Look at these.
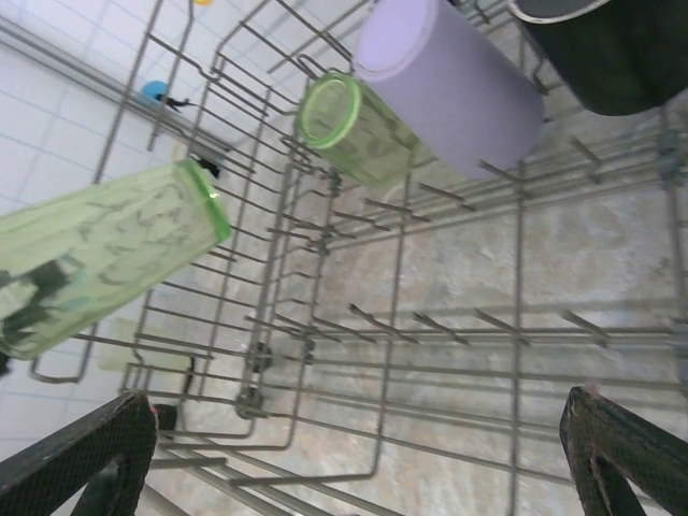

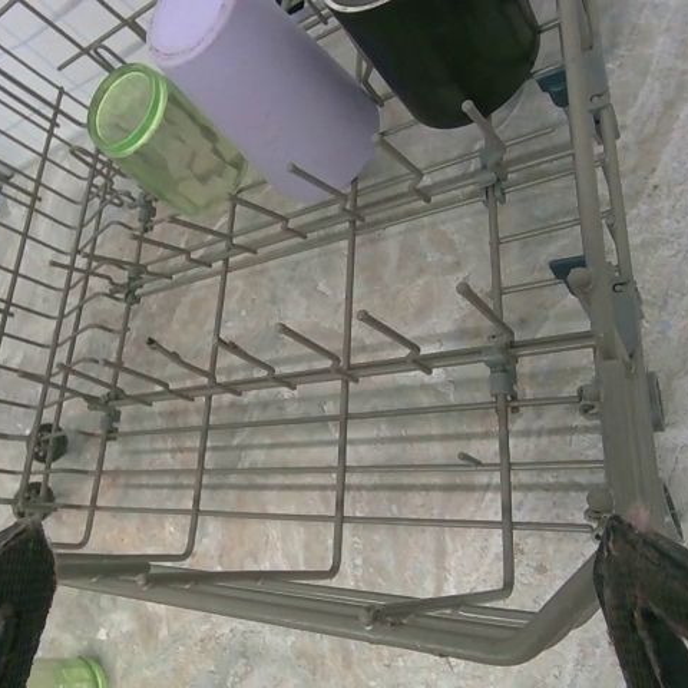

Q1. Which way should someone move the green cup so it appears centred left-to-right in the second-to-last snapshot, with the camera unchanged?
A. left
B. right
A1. B

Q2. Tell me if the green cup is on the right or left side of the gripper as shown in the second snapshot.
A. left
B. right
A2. A

